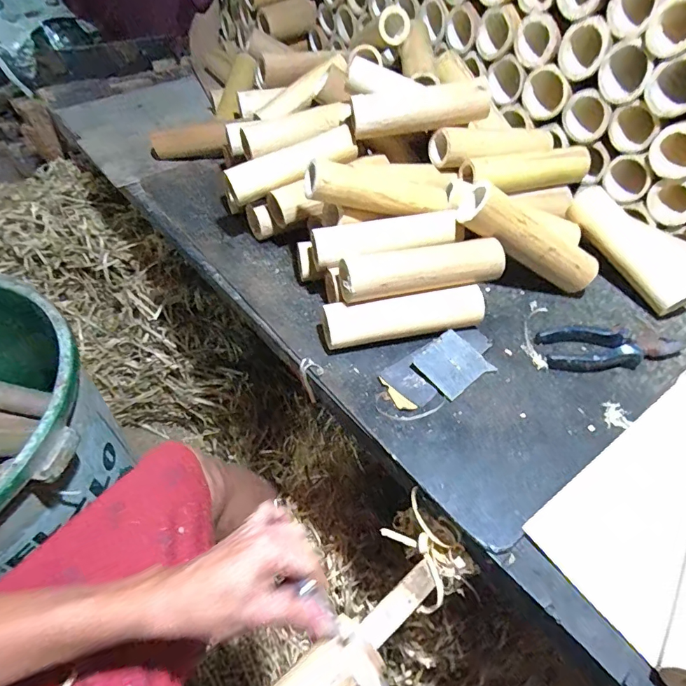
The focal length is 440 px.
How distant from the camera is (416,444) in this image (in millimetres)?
423

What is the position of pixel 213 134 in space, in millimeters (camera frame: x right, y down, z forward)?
(-236, -379, 809)

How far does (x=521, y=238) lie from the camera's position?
512 millimetres

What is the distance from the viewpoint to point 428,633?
566 mm

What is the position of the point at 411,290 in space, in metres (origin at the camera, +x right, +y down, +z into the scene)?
(0.075, -0.057, 0.489)

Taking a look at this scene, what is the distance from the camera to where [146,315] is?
37.46 inches

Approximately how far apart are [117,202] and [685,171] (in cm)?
101.6

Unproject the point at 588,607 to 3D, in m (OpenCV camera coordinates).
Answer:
(0.186, 0.201, 0.337)

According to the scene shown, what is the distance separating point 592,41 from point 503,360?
435mm

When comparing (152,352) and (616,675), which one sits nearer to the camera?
(616,675)

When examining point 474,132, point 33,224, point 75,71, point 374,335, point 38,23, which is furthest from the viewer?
point 38,23

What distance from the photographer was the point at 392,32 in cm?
69.8

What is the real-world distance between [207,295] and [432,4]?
2.222 feet

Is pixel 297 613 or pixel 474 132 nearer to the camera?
pixel 297 613

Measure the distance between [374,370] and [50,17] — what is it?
217.7cm

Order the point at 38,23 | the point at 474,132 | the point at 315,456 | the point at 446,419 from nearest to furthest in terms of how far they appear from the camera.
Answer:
the point at 446,419, the point at 474,132, the point at 315,456, the point at 38,23

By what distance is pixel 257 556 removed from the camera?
35.0cm

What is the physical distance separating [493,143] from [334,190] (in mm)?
265

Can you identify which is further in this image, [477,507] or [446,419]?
[446,419]

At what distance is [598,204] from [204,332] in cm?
73.9

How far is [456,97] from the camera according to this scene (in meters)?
0.574

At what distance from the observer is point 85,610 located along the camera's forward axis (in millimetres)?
318

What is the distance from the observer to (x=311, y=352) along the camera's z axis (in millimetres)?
503
